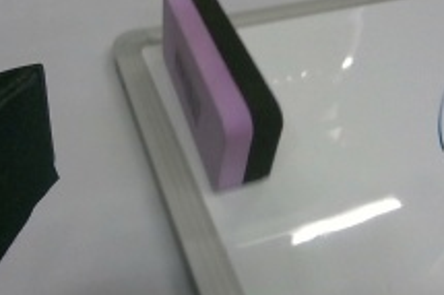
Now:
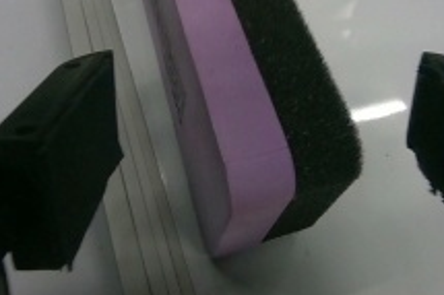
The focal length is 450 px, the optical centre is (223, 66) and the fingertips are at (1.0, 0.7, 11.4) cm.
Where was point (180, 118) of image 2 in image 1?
[197, 123]
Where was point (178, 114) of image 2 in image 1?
[195, 122]
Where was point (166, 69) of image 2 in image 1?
[187, 103]
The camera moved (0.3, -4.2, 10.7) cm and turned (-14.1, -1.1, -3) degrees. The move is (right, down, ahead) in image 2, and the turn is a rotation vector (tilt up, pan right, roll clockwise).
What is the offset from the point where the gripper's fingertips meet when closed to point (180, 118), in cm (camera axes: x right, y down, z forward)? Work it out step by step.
In image 1: (197, 123)
Lens distortion: small
With the camera's turn undone = (197, 123) rotated by (14.1, 1.1, 3) degrees = (206, 11)
Parallax in y = 11 - 118 = -107 px
Pixels from centre = 11 - 66 = -55 px
Depth = (focal length × move down - pixels from centre × move ahead) / parallax = (450 × (-4.2) - (-55) × 10.7) / (-107) = (-1890 - (-588.5)) / (-107) = -1301.5 / (-107) = 12.2 cm
Right of the camera = (x - centre x) × depth / focal length = (180 - 223) × 12.2 / 450 = -1.2 cm
Down from the camera = (y - centre y) × depth / focal length = (118 - 66) × 12.2 / 450 = 1.4 cm
Offset = (right, down, depth) - fingertips = (-1.2, 1.4, 12.2) - (1.0, 0.7, 11.4) = (-2.2, 0.7, 0.8) cm
Between the fingers? maybe
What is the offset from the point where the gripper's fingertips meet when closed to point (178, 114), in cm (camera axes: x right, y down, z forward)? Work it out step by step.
In image 1: (195, 122)
Lens distortion: small
With the camera's turn undone = (195, 122) rotated by (14.1, 1.1, 3) degrees = (204, 9)
Parallax in y = 9 - 114 = -105 px
Pixels from centre = 9 - 66 = -57 px
Depth = (focal length × move down - pixels from centre × move ahead) / parallax = (450 × (-4.2) - (-57) × 10.7) / (-105) = (-1890 - (-609.9)) / (-105) = -1280.1 / (-105) = 12.2 cm
Right of the camera = (x - centre x) × depth / focal length = (178 - 223) × 12.2 / 450 = -1.2 cm
Down from the camera = (y - centre y) × depth / focal length = (114 - 66) × 12.2 / 450 = 1.3 cm
Offset = (right, down, depth) - fingertips = (-1.2, 1.3, 12.2) - (1.0, 0.7, 11.4) = (-2.2, 0.6, 0.8) cm
Between the fingers? maybe
